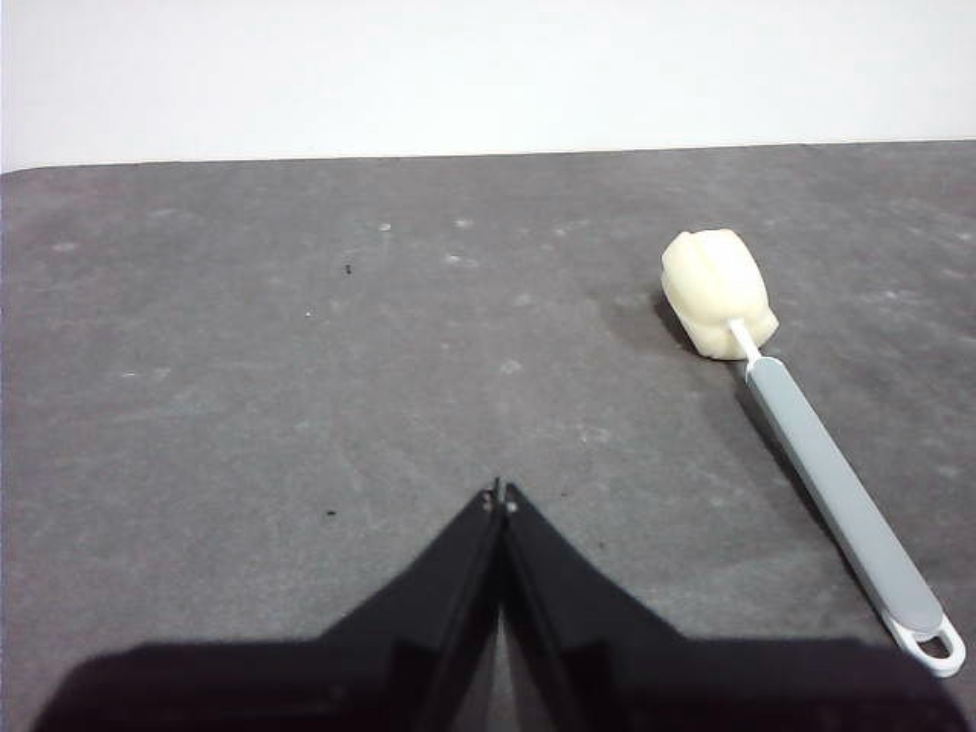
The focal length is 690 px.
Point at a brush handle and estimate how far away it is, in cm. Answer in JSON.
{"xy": [892, 580], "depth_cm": 25.1}
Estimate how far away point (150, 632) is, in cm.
24.3
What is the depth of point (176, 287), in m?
0.465
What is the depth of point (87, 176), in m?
0.658
